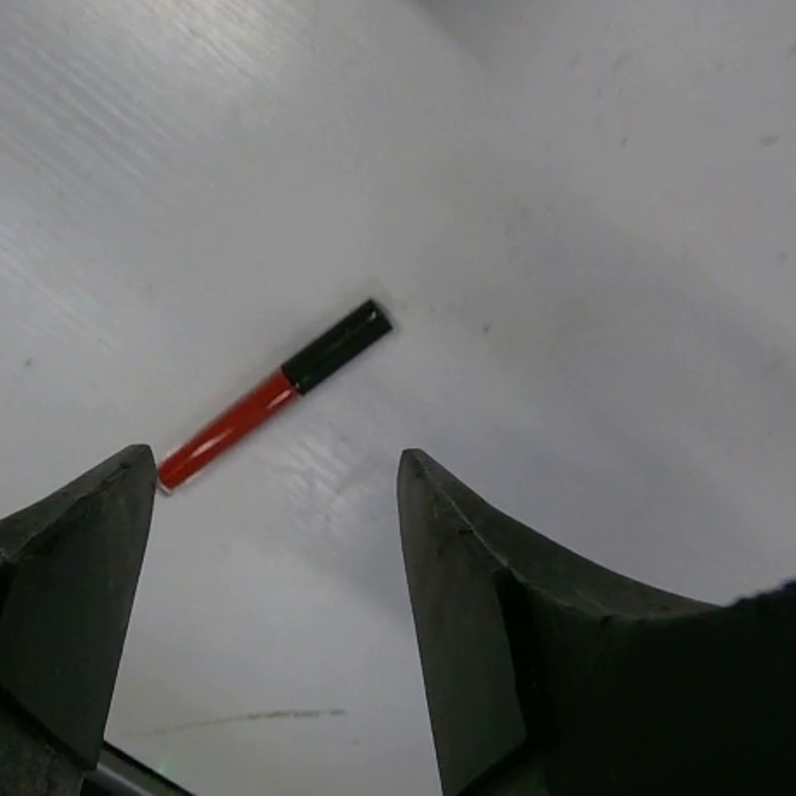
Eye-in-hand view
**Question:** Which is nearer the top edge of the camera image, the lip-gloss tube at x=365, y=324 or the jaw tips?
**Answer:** the lip-gloss tube at x=365, y=324

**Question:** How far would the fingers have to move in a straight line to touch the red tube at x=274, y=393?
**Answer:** 84 mm

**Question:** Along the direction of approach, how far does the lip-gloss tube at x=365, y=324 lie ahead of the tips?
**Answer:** 74 mm

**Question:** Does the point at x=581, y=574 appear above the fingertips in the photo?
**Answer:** no

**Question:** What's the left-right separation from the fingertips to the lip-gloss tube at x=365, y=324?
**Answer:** 27 mm right

